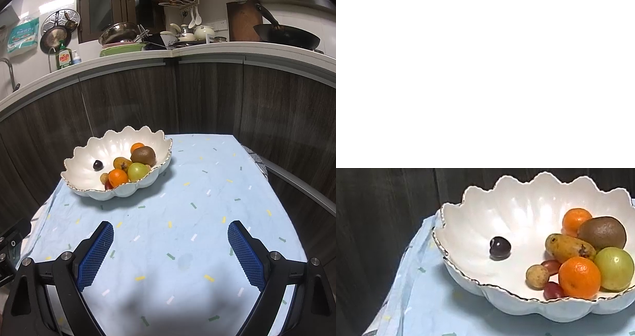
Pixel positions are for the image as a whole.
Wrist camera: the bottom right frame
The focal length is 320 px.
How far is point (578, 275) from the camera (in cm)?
32.0
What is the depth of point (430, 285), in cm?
37.9
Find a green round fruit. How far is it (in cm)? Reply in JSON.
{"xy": [614, 268], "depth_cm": 32.8}
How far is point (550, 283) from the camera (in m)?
0.342
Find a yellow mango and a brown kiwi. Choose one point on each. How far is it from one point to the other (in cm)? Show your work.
Yellow mango: at (568, 247), depth ≈ 35.6 cm
Brown kiwi: at (603, 232), depth ≈ 37.4 cm
Gap in the image plane ≈ 5.2 cm
Depth gap = 37.4 - 35.6 = 1.8 cm
Distance = √(gap in the image plane² + depth gap²) = √(5.2² + 1.8²) = 5.5 cm
